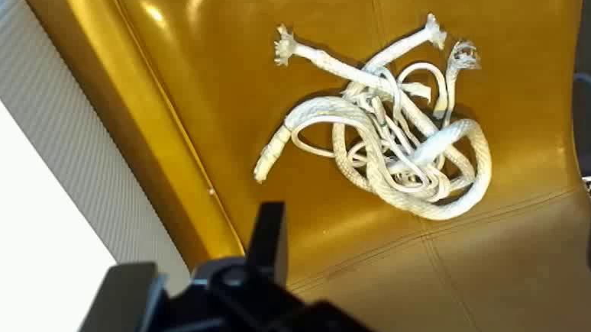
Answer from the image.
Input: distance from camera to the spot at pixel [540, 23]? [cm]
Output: The spot at pixel [540, 23] sits about 58.8 cm away.
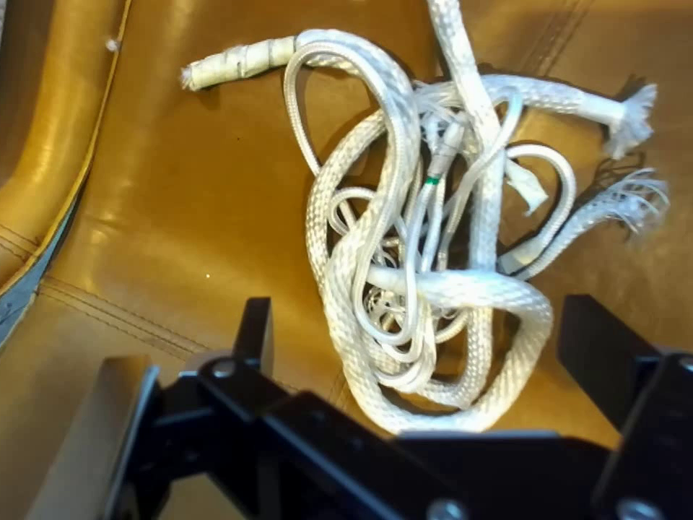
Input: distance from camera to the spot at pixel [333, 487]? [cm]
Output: The spot at pixel [333, 487] sits about 7.9 cm away.
